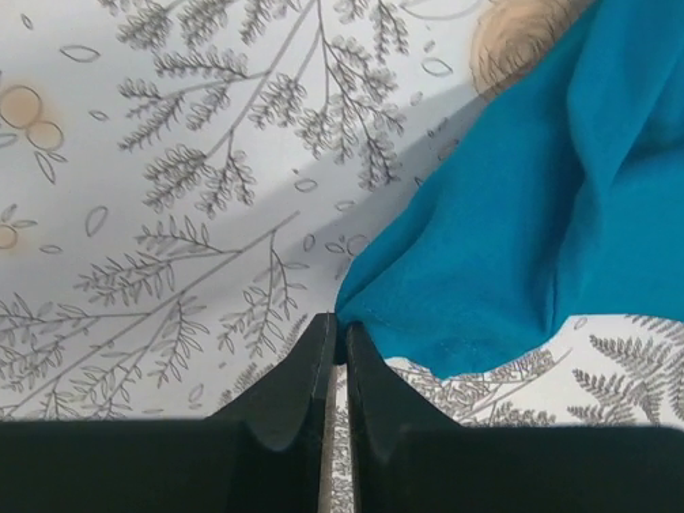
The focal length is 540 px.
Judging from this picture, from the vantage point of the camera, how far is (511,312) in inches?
6.45

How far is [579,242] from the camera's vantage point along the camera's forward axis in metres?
0.173

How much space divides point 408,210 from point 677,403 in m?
0.186

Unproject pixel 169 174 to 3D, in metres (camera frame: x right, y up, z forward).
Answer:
(-0.055, 0.026, 0.170)

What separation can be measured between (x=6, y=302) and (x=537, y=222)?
0.579 ft

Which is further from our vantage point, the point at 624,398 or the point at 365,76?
the point at 624,398

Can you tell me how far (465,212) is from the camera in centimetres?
15.4

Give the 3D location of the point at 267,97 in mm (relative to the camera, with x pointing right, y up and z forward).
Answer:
(-23, 49, 166)

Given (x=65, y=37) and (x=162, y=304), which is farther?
(x=162, y=304)

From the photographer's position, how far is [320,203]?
183 millimetres

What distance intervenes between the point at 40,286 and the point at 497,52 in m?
0.170

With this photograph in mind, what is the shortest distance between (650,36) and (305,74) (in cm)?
10.2

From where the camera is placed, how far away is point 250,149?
0.171 m

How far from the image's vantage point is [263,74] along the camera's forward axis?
0.163 m

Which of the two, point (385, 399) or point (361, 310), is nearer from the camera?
point (385, 399)

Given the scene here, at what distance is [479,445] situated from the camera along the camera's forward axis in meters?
0.032

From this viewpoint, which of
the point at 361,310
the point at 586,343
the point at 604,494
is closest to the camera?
the point at 604,494

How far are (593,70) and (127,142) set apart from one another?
0.140 metres

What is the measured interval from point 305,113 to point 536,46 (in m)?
0.078

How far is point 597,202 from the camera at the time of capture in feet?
0.557

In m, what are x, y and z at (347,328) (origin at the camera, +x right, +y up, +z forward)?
(0.001, -0.018, 0.133)

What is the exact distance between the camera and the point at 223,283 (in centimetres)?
18.9

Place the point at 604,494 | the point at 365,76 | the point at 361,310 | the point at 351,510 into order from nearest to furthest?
the point at 604,494 < the point at 351,510 < the point at 361,310 < the point at 365,76
